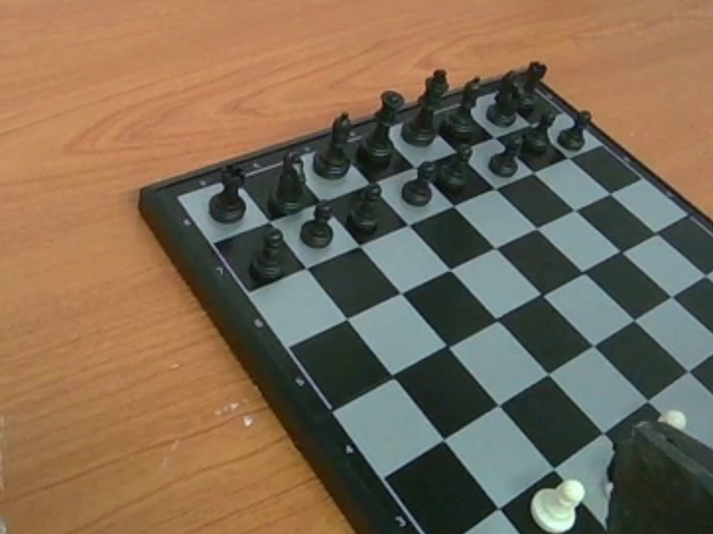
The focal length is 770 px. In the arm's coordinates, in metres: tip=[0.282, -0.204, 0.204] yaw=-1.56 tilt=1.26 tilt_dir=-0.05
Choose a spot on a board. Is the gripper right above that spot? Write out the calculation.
Board: at (453, 359)
Going straight down, the gripper lands: below the picture
Error right in the picture ≈ 0.106 m
Error up in the picture ≈ 0.149 m
Picture right, in the arm's axes = (cos(yaw), sin(yaw)) = (cos(-1.56), sin(-1.56)) = (0.011, -1.000)
Picture up, in the arm's axes = (-sin(yaw), cos(yaw)) = (1.000, 0.011)
Move = error right * picture right + error up * picture up = 0.106 * (0.011, -1.000) + 0.149 * (1.000, 0.011) = (0.150, -0.104) m
Target = tip + move = (0.282, -0.204) + (0.150, -0.104) = (0.432, -0.308) m
Length of the move = sqrt(0.150^2 + (-0.104)^2) = 0.183 m
Lined up (within 0.02 m)? 0.183 >= 0.02, so no
